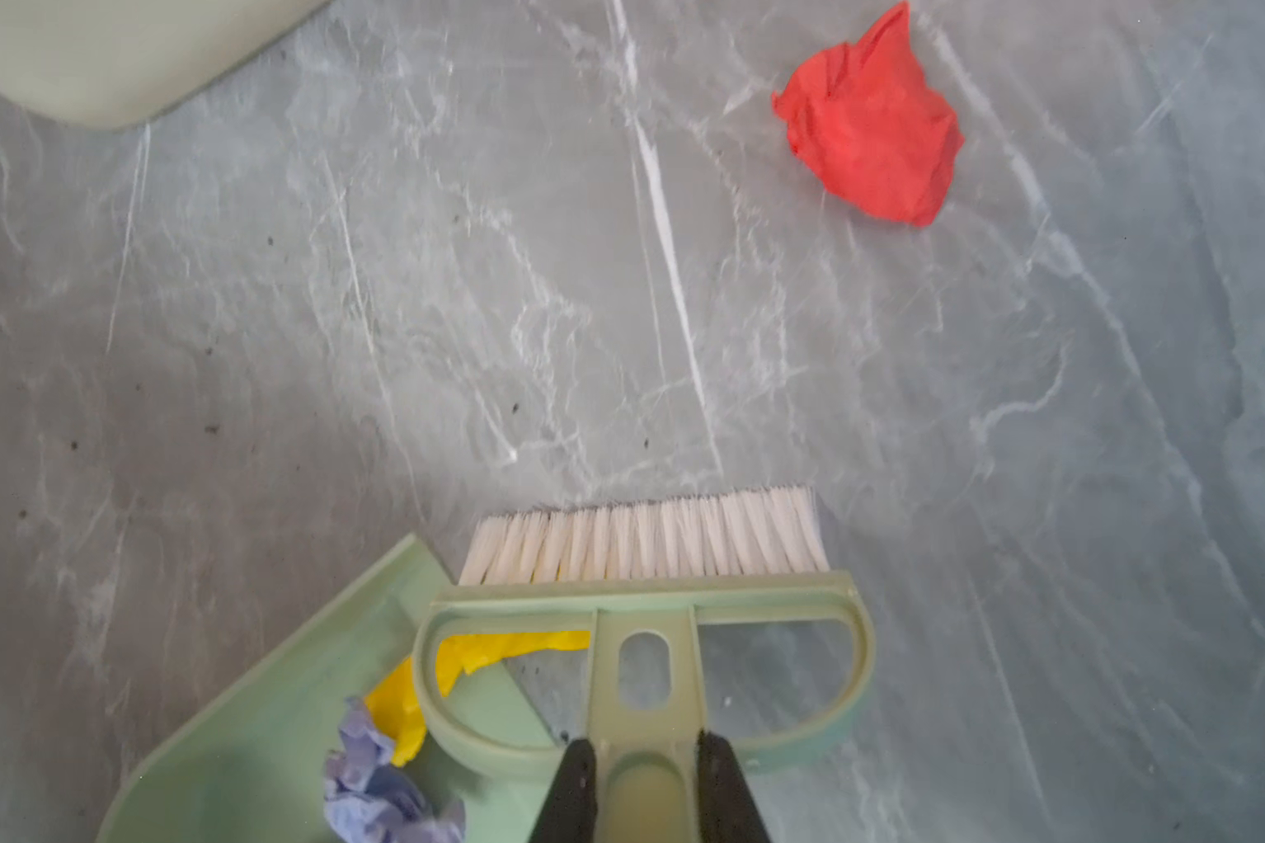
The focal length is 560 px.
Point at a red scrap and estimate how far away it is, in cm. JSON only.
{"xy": [873, 120], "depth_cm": 18.5}
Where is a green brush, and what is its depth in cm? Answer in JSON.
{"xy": [646, 605], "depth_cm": 12.2}
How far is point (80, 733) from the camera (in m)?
0.182
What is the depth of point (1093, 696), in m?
0.157
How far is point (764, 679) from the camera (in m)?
0.166
